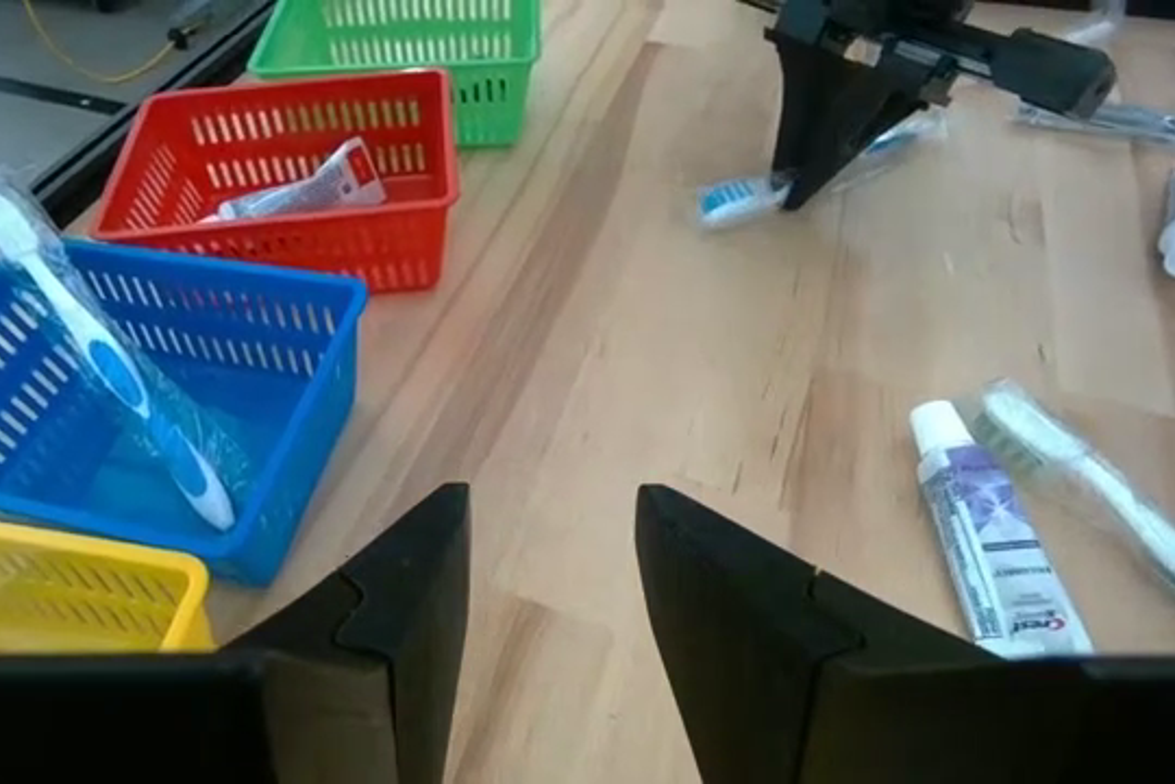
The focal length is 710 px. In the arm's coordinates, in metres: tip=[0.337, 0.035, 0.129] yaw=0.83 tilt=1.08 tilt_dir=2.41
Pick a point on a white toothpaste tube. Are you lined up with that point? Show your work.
White toothpaste tube: at (978, 530)
Going straight down, the gripper lands at: (542, 764)
Error right in the picture ≈ 0.147 m
Error up in the picture ≈ 0.063 m
Picture right, in the arm's axes = (cos(yaw), sin(yaw)) = (cos(0.83), sin(0.83)) = (0.675, 0.738)
Picture up, in the arm's axes = (-sin(yaw), cos(yaw)) = (-0.738, 0.675)
Move = error right × picture right + error up × picture up = 0.147 × (0.675, 0.738) + 0.063 × (-0.738, 0.675) = (0.053, 0.151) m
Target = tip + move = (0.337, 0.035) + (0.053, 0.151) = (0.390, 0.186) m
Length of the move = √(0.053² + 0.151²) = 0.160 m
Lined up (within 0.02 m)? 0.160 ≥ 0.02, so no
